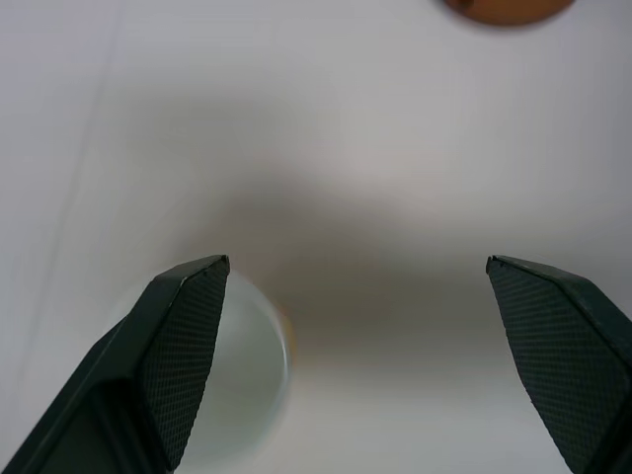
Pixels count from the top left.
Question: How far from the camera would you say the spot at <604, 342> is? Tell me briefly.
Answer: The distance from the camera to the spot at <604, 342> is 2.4 inches.

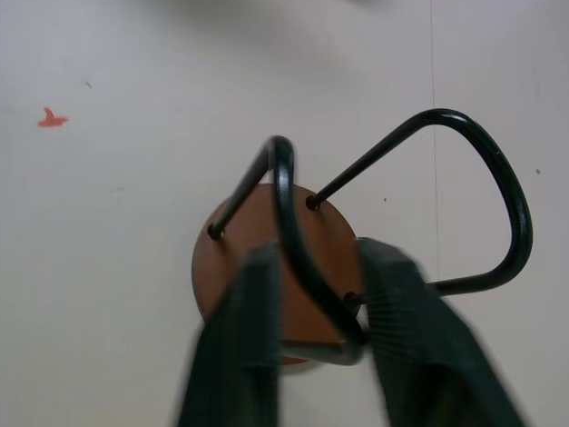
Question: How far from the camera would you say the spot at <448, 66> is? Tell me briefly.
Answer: The distance from the camera to the spot at <448, 66> is 14.0 inches.

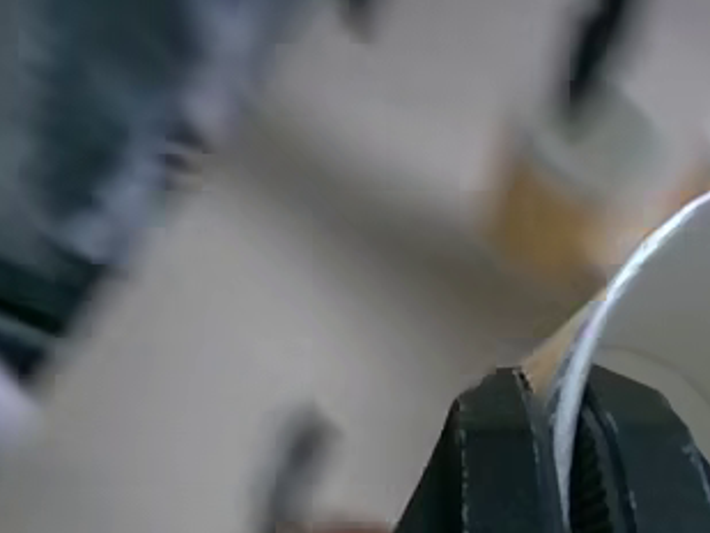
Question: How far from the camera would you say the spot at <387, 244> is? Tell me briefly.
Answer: The distance from the camera to the spot at <387, 244> is 16.9 inches.

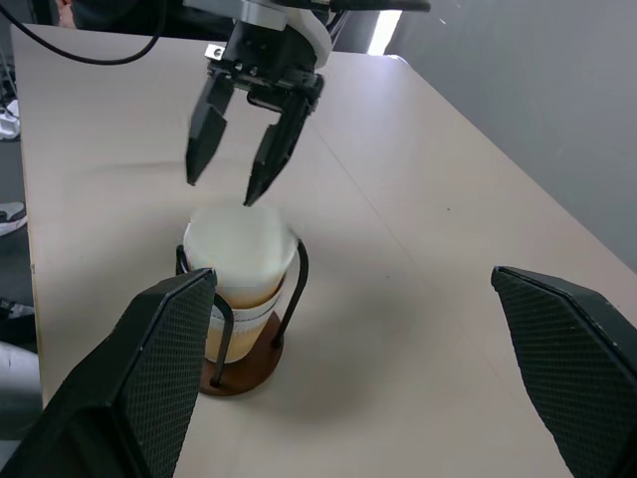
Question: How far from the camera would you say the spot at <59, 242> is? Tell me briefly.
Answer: The distance from the camera to the spot at <59, 242> is 14.6 inches.

